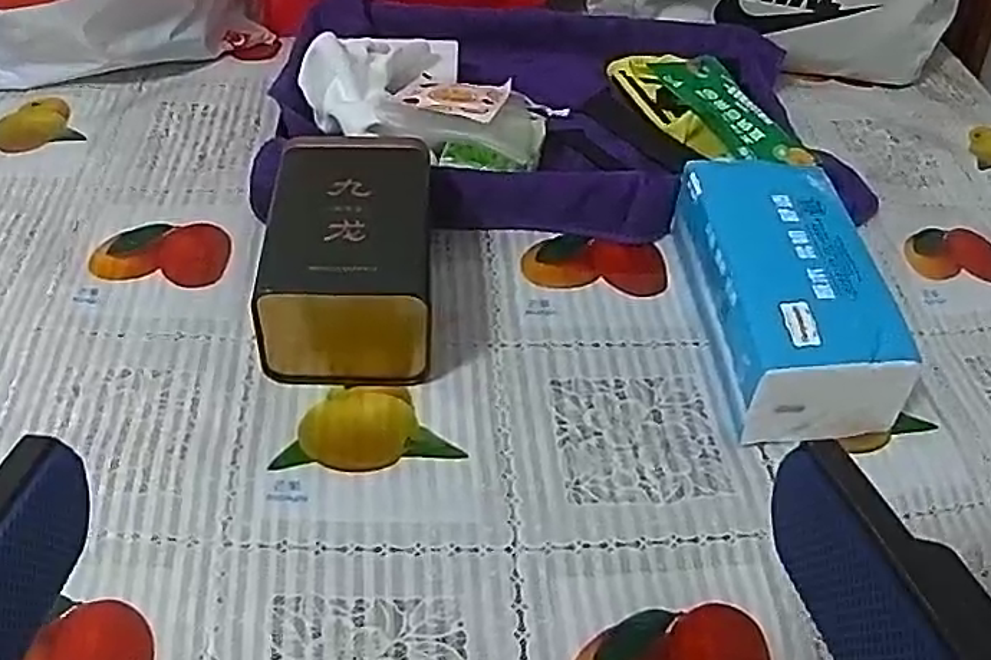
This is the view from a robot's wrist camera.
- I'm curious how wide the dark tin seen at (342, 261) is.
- Approximately 8 cm.
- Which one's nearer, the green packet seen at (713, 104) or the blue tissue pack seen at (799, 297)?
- The blue tissue pack.
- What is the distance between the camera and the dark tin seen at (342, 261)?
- Approximately 40 cm.
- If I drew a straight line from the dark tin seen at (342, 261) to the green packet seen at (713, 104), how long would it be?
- Approximately 28 cm.
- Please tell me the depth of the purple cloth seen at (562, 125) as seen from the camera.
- Approximately 59 cm.
